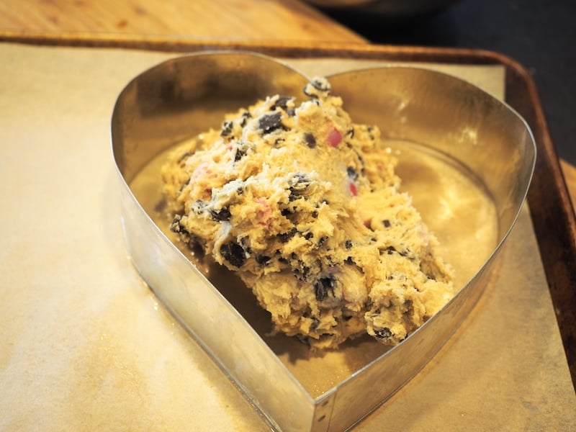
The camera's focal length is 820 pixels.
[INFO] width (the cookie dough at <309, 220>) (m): 0.11
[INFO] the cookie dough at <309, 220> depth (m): 0.42
